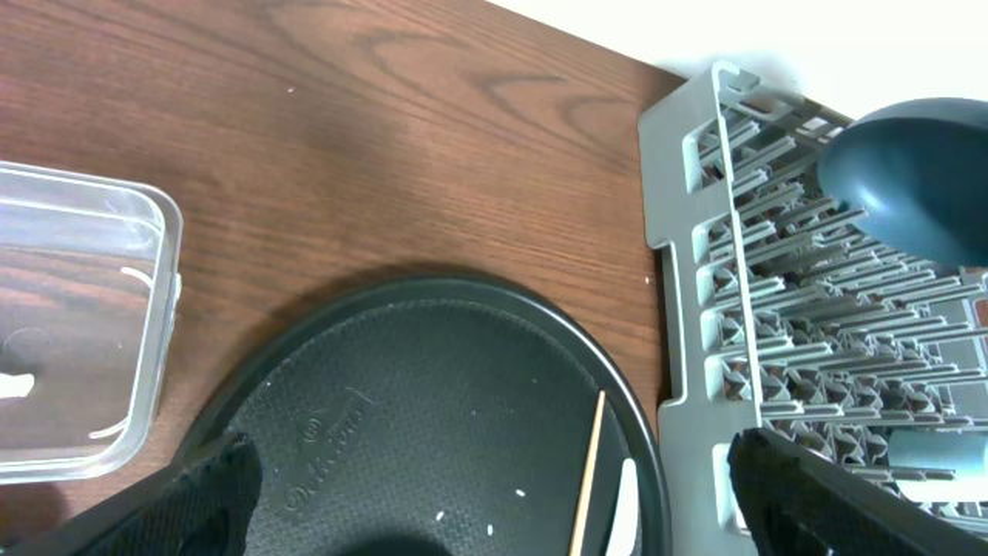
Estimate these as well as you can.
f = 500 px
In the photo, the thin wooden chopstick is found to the right of the gripper.
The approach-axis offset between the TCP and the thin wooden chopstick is 267 millimeters.
